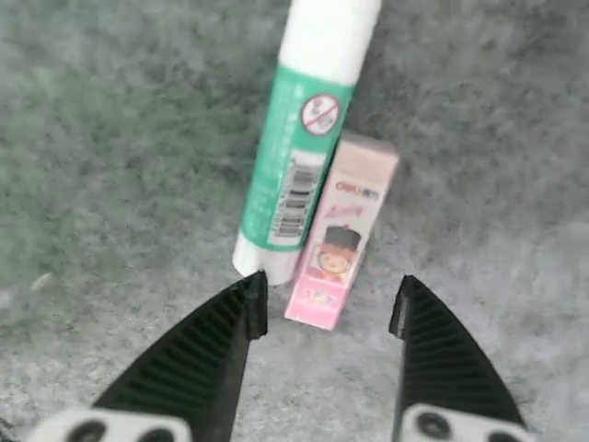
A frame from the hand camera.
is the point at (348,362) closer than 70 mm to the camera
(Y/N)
N.
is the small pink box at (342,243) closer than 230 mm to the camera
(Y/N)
Y.
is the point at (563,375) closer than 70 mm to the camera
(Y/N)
N.
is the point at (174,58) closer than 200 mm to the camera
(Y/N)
Y.
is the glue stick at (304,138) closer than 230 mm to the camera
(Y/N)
Y.
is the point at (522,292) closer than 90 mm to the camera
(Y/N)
N.
